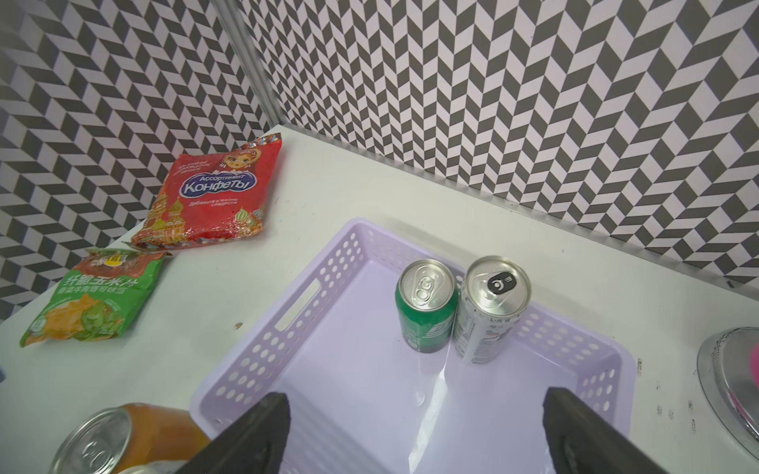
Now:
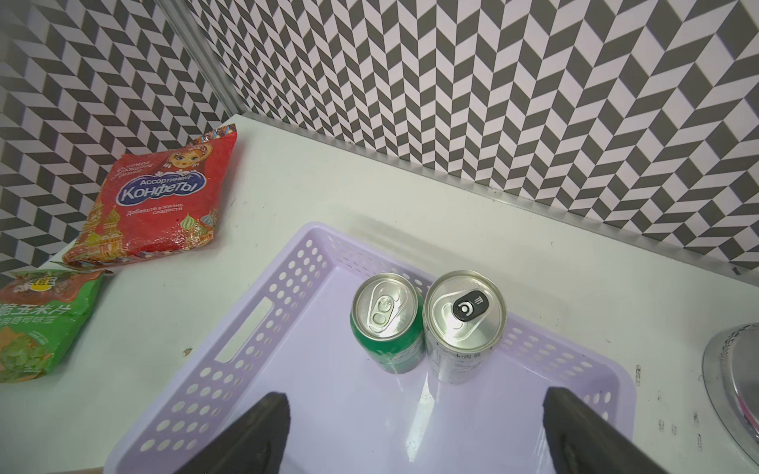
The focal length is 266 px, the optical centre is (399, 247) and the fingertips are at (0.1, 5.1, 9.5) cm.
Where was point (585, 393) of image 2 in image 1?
[592, 374]
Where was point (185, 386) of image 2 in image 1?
[252, 345]
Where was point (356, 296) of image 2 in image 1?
[402, 275]
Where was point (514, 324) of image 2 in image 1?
[532, 310]
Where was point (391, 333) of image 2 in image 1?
[431, 306]
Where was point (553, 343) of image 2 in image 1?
[565, 327]
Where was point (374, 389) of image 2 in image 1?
[402, 365]
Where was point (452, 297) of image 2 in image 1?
[486, 276]
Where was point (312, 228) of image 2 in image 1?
[357, 223]
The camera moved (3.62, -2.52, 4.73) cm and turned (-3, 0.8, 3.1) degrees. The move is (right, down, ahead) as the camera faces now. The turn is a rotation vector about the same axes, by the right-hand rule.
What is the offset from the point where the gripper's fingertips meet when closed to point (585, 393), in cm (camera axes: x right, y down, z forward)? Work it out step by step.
In image 1: (592, 374)
Lens distortion: small
Corrected for the turn = (592, 374) rotated by (3, -0.8, -3.1) degrees = (588, 346)
Shift in y = 346 − 393 = -47 px
Pixels from centre = 346 − 247 = 99 px
Depth = (focal length × move down − pixels from centre × move ahead) / shift = (266 × (-2.52) − 99 × 4.73) / (-47) = (-670.32 − 468.27) / (-47) = -1138.59 / (-47) = 24.2 cm
Right of the camera ≈ 16.8 cm
Down from the camera ≈ 12.3 cm
Offset = (right, down, depth) − fingertips = (16.8, 12.3, 24.2) − (0.1, 5.1, 9.5) = (16.7, 7.2, 14.7) cm
Would closing now pinch that exact spot? no
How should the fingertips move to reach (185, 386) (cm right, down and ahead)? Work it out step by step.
In image 1: (252, 345)
Lens distortion: small
Corrected for the turn = (252, 345) rotated by (3, -0.8, -3.1) degrees = (255, 338)
Shift in x = 255 − 185 = 70 px
Pixels from centre = 255 − 399 = -144 px
Depth = (focal length × move right − pixels from centre × move ahead) / shift = (266 × 3.62 − (-144) × 4.73) / 70 = (962.92 − (-681.12)) / 70 = 1644.04 / 70 = 23.5 cm
Right of the camera ≈ -19.2 cm
Down from the camera ≈ 11.4 cm
Offset = (right, down, depth) − fingertips = (-19.2, 11.4, 23.5) − (0.1, 5.1, 9.5) = (-19.3, 6.3, 14.0) cm
Would closing now pinch that exact spot? no
